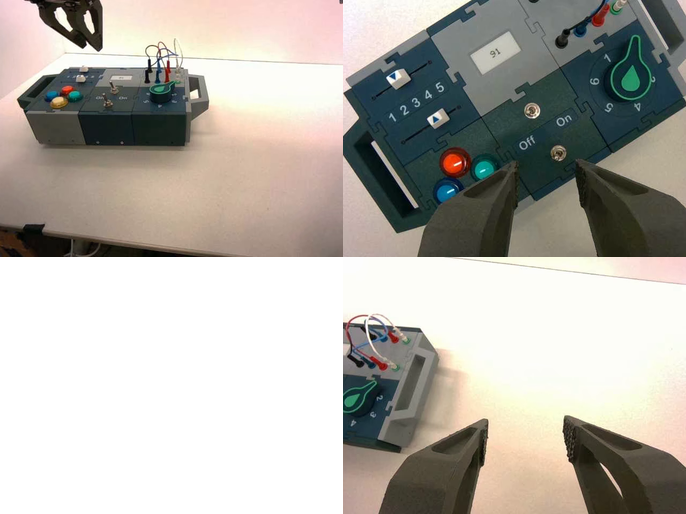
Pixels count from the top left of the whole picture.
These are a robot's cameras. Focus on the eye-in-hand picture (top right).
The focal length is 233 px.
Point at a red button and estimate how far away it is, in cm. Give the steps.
Pixel: (454, 161)
Edge pixels: (439, 163), (471, 163)
Size in pixels = 471 - 439 = 32 px
Real size ≈ 3.3 cm
Distance from the camera = focal length × real size / size in pixels = 233 × 3.3 / 32 = 24.0 cm
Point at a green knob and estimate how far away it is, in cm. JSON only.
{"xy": [630, 74], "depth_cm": 23.2}
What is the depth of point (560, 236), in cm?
34.6
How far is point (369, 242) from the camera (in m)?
0.338
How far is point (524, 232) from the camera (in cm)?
34.4
